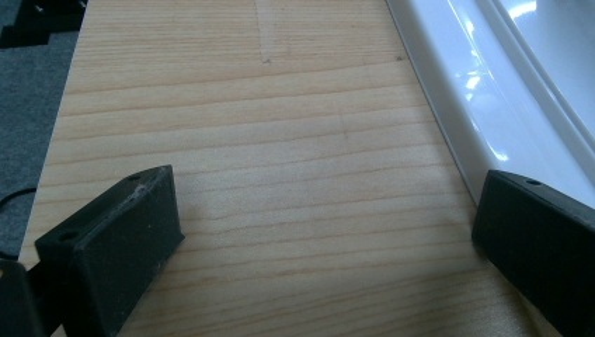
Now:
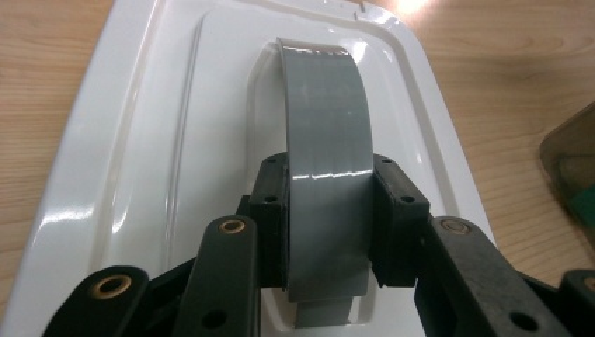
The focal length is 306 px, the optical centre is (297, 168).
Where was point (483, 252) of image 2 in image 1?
on the gripper
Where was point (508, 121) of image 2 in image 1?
out of view
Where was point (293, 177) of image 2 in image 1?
out of view
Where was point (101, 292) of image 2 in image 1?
on the gripper
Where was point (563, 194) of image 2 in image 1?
out of view
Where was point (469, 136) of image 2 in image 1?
out of view
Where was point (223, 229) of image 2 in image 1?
on the gripper
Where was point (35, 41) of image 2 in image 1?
out of view
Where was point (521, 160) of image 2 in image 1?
out of view
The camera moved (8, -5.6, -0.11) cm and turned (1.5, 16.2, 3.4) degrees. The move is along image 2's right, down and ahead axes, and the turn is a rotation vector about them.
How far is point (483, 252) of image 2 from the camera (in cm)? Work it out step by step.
Same point in image 1: it moves with the camera, so can't triangulate
Depth ~ 6.3 cm
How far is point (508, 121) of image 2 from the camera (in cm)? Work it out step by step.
Same point in image 1: out of view, so can't triangulate
Depth ~ 22.4 cm
